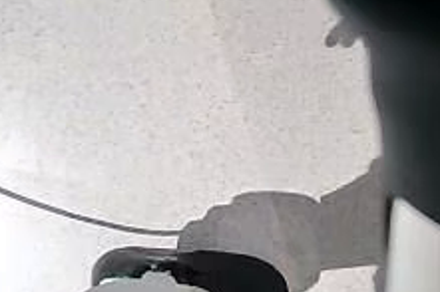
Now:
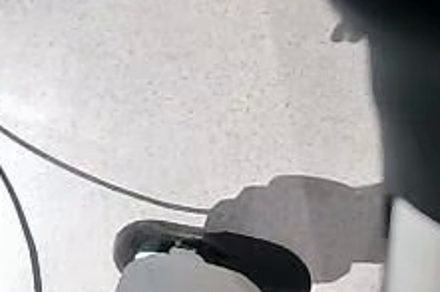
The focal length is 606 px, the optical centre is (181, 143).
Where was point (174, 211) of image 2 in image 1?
[145, 236]
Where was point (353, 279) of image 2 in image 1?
[326, 285]
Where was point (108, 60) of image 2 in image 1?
[66, 97]
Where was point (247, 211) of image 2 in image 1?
[218, 228]
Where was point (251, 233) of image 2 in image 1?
[225, 249]
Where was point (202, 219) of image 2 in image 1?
[173, 241]
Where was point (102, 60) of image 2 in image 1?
[60, 97]
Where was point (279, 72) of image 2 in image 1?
[233, 89]
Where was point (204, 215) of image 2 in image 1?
[175, 237]
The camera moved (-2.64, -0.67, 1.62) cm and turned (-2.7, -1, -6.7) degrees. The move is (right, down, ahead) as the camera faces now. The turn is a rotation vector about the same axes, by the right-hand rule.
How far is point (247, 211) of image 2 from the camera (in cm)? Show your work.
In image 1: (218, 228)
Lens distortion: small
With the camera's turn undone = (218, 228) rotated by (2.7, 1, 6.7) degrees = (220, 204)
Disparity in x = 220 - 247 = -27 px
Pixels from centre = 220 - 181 = 39 px
Depth = (focal length * move right - pixels from centre * move ahead) / disparity = (606 * (-2.64) - 39 * 1.62) / (-27) = (-1599.84 - 63.18) / (-27) = -1663.02 / (-27) = 61.6 cm
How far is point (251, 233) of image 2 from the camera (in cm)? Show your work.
In image 1: (225, 249)
Lens distortion: small
With the camera's turn undone = (225, 249) rotated by (2.7, 1, 6.7) degrees = (224, 225)
Disparity in x = 224 - 251 = -27 px
Pixels from centre = 224 - 181 = 43 px
Depth = (focal length * move right - pixels from centre * move ahead) / disparity = (606 * (-2.64) - 43 * 1.62) / (-27) = (-1599.84 - 69.66) / (-27) = -1669.5 / (-27) = 61.8 cm
